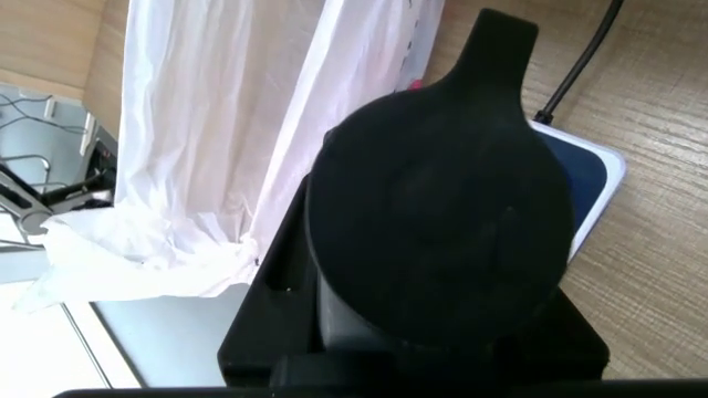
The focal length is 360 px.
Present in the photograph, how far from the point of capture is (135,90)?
0.930 ft

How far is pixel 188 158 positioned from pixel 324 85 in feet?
0.61

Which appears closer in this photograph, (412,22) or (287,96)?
(412,22)

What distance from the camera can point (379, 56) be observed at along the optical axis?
0.21m

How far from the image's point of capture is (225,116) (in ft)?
1.07

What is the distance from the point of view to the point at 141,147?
0.995ft

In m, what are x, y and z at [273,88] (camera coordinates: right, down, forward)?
(-0.073, -0.100, 0.331)

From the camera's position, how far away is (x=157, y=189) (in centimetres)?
31.6

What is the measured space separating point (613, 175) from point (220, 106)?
0.30 m

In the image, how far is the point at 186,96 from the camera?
0.31 meters

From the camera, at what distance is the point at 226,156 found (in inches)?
13.66

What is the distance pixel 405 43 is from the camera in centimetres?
21.9

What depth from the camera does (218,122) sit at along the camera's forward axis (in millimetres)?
327

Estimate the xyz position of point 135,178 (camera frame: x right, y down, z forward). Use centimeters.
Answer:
(-18.8, -1.6, 30.8)

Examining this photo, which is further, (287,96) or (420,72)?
(287,96)

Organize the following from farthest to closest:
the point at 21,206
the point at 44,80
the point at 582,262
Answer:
the point at 21,206
the point at 44,80
the point at 582,262

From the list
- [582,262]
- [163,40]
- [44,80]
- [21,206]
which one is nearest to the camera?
[582,262]

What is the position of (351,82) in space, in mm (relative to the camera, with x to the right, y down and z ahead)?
(-1, -67, 211)

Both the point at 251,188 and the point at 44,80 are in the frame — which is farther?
the point at 44,80

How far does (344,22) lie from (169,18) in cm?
16.3

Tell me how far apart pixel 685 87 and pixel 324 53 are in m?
0.17

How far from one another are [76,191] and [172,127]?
1.57m

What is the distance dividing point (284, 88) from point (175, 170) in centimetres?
12.3
